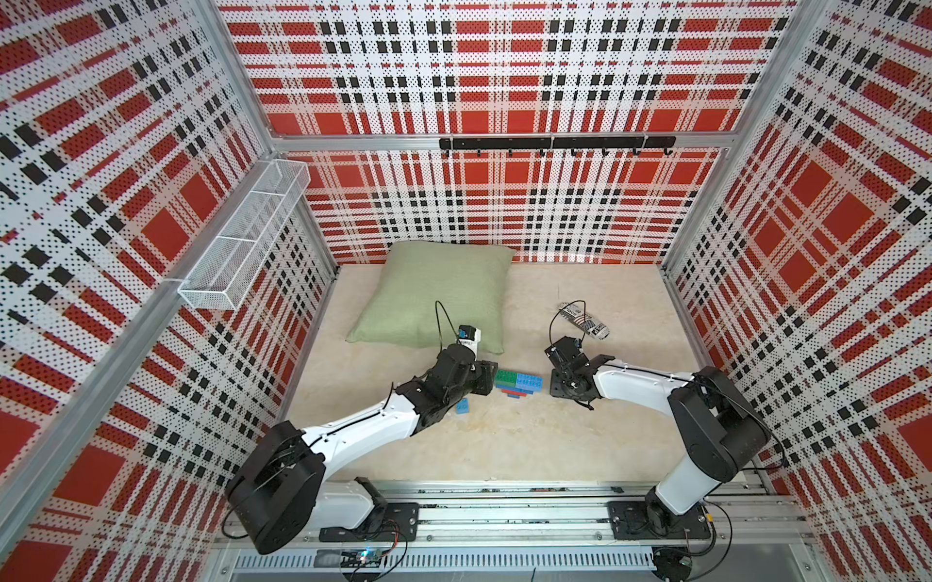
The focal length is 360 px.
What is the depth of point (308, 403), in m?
0.930
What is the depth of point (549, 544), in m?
0.730
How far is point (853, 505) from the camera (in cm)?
65.3
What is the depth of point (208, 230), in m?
0.719
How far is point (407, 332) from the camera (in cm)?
95.2
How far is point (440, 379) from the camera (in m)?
0.642
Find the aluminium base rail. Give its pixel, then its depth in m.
(413, 529), 0.735 m
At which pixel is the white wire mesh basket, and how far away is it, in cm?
(222, 280), 69.6 cm
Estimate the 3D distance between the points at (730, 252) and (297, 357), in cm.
127.4
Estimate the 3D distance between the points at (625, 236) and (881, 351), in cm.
70.1
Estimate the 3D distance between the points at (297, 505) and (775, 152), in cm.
113.7
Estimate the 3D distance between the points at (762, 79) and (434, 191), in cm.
84.7
